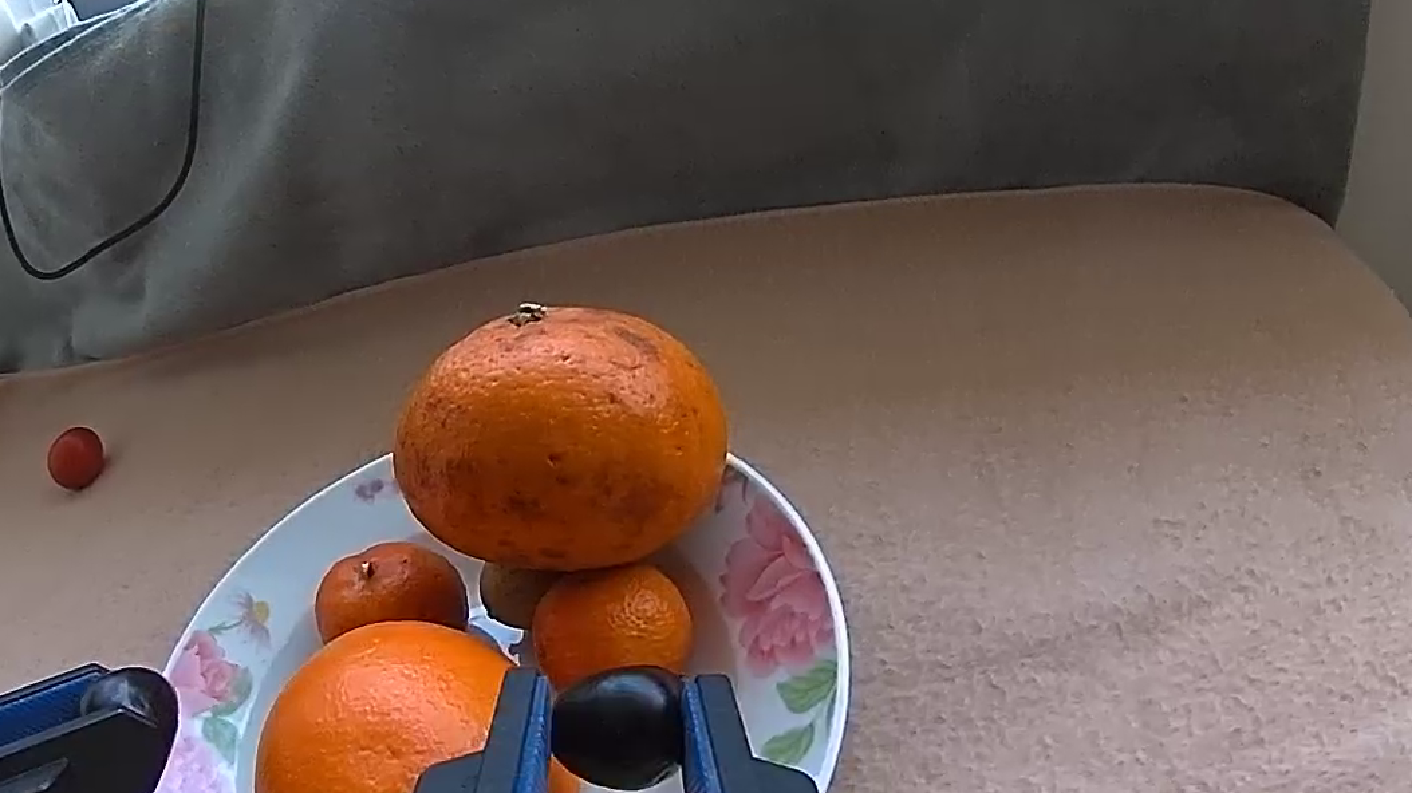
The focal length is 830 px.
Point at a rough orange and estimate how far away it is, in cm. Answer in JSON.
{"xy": [611, 618], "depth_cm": 17.9}
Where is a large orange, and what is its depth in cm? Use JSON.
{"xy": [567, 437], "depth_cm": 15.8}
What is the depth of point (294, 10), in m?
0.277
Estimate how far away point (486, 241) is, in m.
0.348
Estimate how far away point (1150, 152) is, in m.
0.265
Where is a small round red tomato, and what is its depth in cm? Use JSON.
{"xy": [75, 456], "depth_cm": 35.8}
